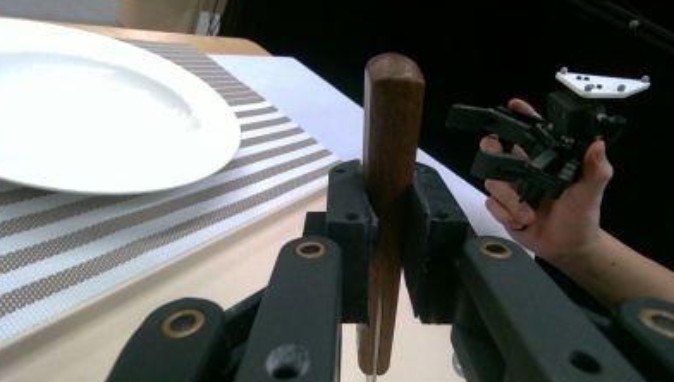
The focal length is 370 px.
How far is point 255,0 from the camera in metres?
1.437

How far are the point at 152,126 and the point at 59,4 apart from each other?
93.85 inches

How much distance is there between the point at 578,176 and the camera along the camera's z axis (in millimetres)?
331

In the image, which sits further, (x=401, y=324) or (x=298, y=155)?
(x=298, y=155)

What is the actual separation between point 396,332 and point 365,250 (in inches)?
8.35

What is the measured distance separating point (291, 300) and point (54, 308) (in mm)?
186

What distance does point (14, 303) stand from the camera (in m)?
0.180

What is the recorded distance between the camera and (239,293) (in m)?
0.238

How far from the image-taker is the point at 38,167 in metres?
0.216

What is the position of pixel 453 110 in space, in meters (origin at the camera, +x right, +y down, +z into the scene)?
(0.125, -0.086, 0.400)

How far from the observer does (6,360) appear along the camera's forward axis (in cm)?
15.6

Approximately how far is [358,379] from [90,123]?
0.276 m

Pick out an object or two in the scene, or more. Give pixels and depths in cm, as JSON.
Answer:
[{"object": "brown wooden handle", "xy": [391, 117], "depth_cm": 8.5}]

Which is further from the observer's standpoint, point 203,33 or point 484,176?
point 203,33

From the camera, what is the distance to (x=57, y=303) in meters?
0.188

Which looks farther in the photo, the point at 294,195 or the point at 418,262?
the point at 294,195

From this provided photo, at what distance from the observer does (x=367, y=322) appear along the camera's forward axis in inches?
3.44

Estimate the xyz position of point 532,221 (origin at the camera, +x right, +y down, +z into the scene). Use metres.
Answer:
(0.193, 0.030, 0.365)
